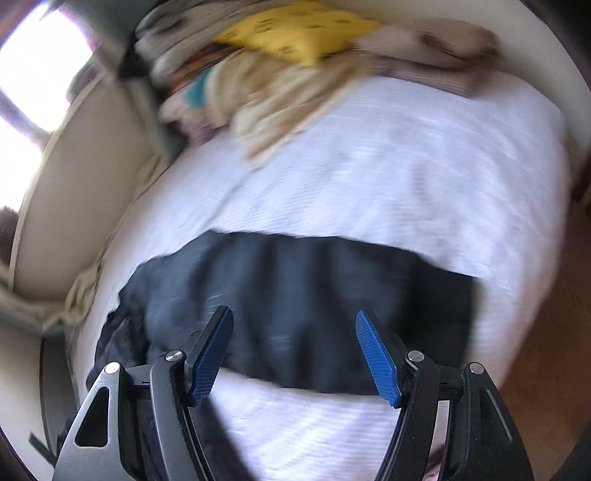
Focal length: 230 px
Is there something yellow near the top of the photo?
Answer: Yes, a yellow fabric item
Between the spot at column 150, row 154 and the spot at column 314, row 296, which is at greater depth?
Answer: The spot at column 150, row 154
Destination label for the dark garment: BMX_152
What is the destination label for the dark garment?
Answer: BMX_152
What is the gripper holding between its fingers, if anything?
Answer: Nothing; it looks empty
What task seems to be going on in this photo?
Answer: Handling or folding laundry
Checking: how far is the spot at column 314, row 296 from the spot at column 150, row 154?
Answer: 100.1 cm
